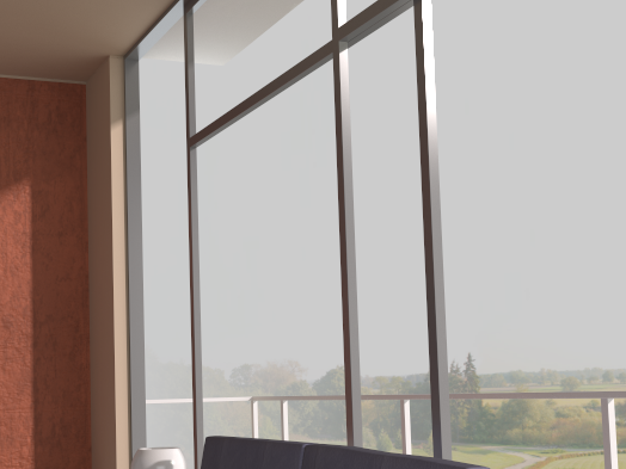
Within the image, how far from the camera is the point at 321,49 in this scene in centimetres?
411

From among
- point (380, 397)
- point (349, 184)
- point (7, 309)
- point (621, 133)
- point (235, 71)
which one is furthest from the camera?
point (235, 71)

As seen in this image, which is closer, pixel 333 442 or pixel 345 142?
pixel 345 142

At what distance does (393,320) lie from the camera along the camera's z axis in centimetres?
2283

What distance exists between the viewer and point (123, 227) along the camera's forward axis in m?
6.25

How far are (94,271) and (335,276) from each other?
16807 mm

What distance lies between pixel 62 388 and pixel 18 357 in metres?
0.34

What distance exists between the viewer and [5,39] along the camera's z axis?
6.01 m

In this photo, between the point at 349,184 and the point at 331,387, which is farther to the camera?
the point at 331,387

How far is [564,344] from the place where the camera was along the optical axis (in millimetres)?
21973

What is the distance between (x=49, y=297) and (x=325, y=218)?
17.0m

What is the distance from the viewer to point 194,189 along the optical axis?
5414mm

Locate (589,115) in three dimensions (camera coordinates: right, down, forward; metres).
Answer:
(5.66, -2.43, 22.48)

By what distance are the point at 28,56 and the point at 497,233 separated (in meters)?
17.2

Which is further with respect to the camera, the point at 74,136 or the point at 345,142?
the point at 74,136

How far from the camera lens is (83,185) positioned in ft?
22.2

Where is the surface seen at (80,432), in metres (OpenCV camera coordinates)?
(-1.46, 1.25, 6.53)

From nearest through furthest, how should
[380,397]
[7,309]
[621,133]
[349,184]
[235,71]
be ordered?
[349,184]
[380,397]
[7,309]
[621,133]
[235,71]

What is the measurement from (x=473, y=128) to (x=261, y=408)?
24.9 ft

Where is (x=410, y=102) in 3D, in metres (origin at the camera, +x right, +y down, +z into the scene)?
(2.09, -2.86, 23.41)

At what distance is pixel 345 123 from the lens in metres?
3.87

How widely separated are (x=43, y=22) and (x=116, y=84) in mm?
714

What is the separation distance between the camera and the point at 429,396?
4.68m
